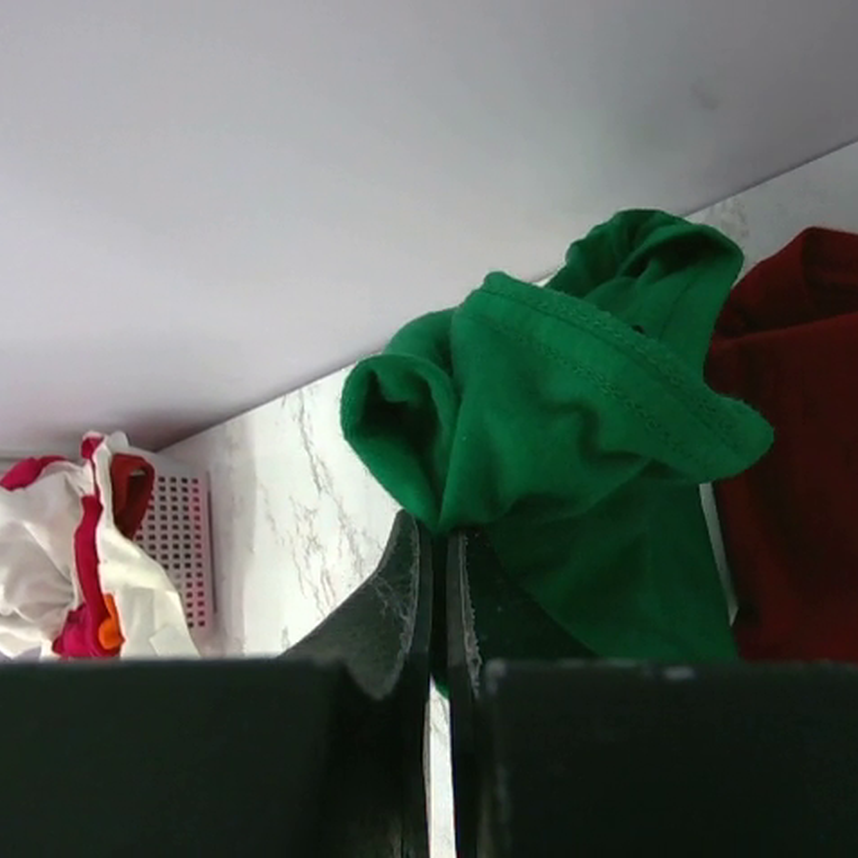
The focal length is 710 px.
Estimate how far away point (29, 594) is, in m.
0.755
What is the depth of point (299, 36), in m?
0.211
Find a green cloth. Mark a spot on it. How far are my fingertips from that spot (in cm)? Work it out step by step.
Where the fingertips would meet: at (444, 526), depth ≈ 14.9 cm
Green cloth: at (547, 416), depth ≈ 12.9 cm
Forward = object depth − fingertip depth = 12.9 − 14.9 = -2.0 cm
Right of the fingertips ≈ 1.9 cm
Down from the fingertips ≈ -2.3 cm
Distance = √(forward² + right² + down²) = √((-2.0)² + 1.9² + (-2.3)²) = 3.6 cm
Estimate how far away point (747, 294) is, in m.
0.309
